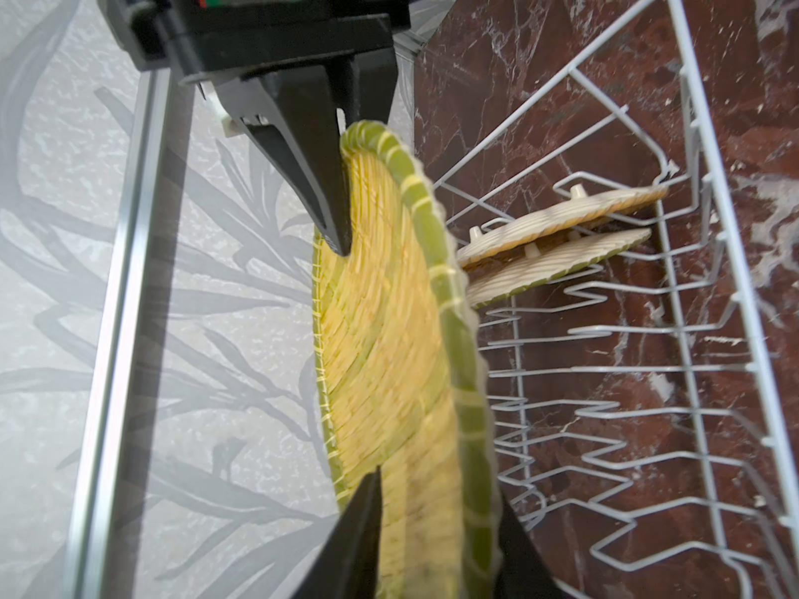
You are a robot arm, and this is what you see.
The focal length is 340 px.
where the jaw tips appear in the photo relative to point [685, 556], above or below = above
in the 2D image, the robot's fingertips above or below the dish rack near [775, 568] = above
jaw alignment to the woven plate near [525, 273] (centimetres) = right 6, up 1
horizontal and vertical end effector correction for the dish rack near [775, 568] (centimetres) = right 20, down 13
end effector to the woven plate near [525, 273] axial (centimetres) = 12
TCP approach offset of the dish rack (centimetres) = 5
